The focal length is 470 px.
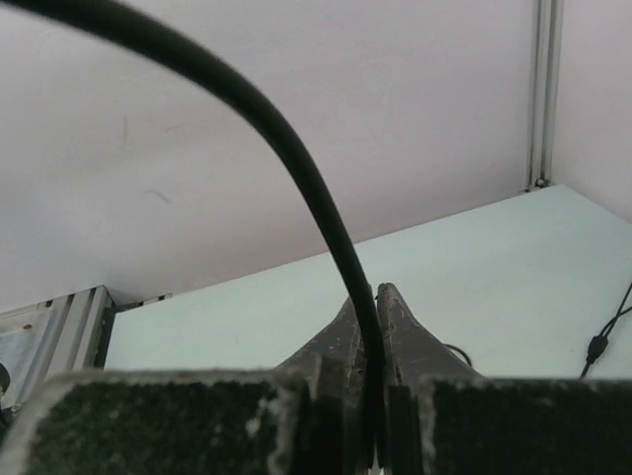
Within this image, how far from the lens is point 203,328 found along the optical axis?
0.596 meters

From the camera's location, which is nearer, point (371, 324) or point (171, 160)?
point (371, 324)

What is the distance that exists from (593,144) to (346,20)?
39.8 centimetres

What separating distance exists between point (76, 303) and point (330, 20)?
0.524 metres

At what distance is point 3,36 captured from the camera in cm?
55.8

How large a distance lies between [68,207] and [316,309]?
1.185 feet

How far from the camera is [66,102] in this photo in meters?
0.601

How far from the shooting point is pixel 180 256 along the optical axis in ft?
2.391

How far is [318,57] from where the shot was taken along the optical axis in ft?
2.067

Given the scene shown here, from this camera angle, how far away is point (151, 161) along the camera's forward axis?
0.654m

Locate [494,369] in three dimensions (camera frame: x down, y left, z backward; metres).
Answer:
(0.132, -0.178, -0.444)

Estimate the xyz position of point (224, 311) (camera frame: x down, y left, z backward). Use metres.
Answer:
(0.094, 0.115, -0.615)

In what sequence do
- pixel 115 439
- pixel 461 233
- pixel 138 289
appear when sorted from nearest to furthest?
pixel 115 439 → pixel 461 233 → pixel 138 289

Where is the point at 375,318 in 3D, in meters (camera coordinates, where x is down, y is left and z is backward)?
(0.018, -0.014, -0.104)

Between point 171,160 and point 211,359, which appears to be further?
point 171,160

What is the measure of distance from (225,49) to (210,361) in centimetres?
38.2

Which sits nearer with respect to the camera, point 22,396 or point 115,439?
point 115,439

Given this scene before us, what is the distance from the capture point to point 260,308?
23.83 inches

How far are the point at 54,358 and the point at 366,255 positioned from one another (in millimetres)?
407

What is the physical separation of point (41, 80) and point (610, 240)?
0.735 metres

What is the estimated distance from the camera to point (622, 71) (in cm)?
55.0

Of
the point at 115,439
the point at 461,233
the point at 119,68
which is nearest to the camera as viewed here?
the point at 115,439

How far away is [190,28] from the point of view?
0.586 m
